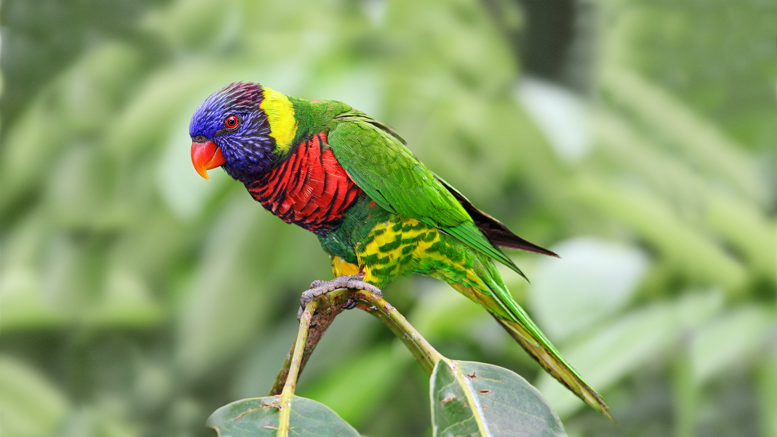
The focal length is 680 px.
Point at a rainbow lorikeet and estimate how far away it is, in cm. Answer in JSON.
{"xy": [366, 200], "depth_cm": 35.4}
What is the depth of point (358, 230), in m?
0.355
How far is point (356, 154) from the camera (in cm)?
34.3
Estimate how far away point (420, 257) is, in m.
0.369
